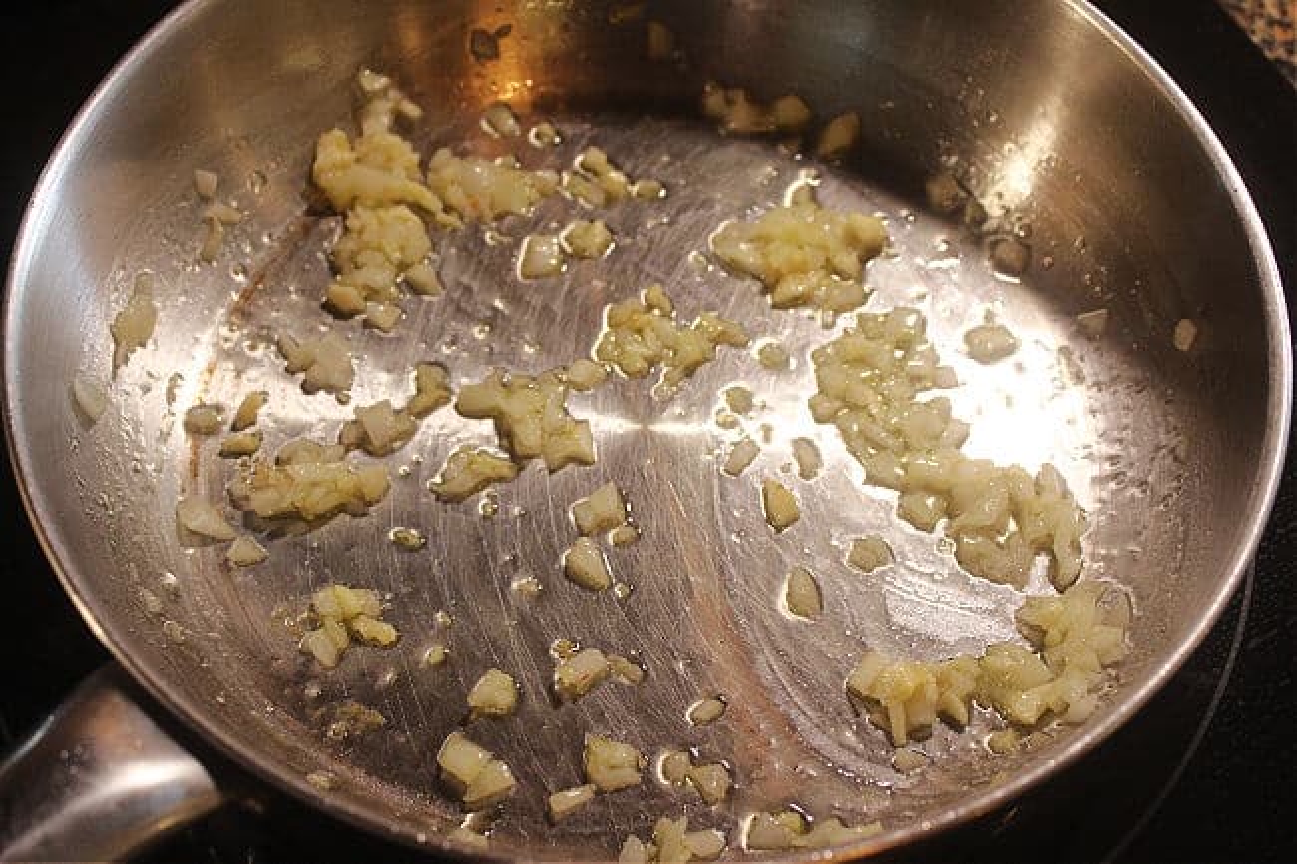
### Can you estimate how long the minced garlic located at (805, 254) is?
around 3.3cm

